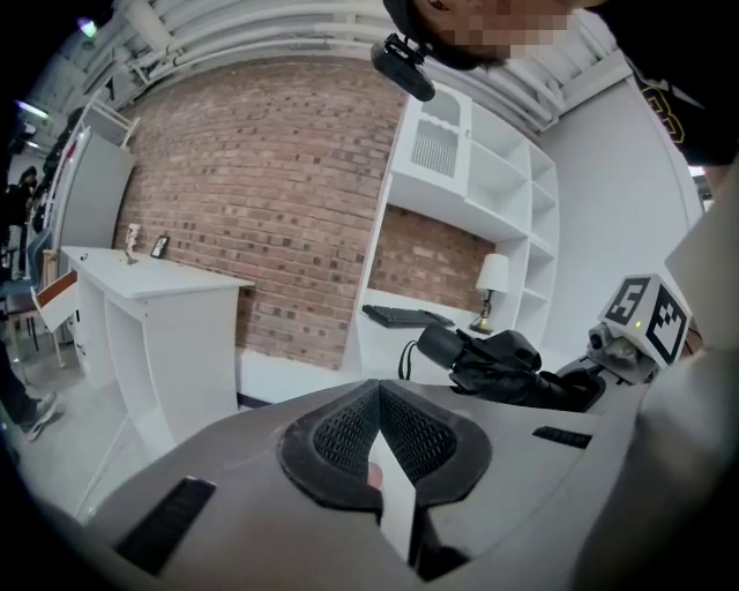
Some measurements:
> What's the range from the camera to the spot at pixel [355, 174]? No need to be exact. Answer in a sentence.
Looking through the camera, the spot at pixel [355, 174] is about 81 cm away.
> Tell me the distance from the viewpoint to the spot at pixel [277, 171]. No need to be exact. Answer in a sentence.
The camera is separated from the spot at pixel [277, 171] by 75 cm.
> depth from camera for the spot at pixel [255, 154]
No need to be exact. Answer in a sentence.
The z-distance from the camera to the spot at pixel [255, 154] is 71 cm.
